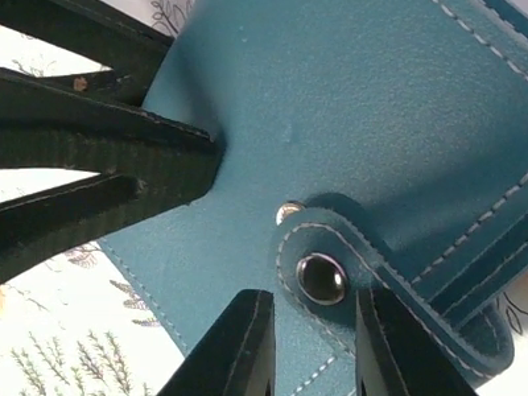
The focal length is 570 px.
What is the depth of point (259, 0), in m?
0.101
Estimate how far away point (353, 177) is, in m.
0.097
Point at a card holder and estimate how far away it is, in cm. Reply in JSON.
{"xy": [396, 107], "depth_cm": 8.9}
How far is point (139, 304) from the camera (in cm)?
16.6
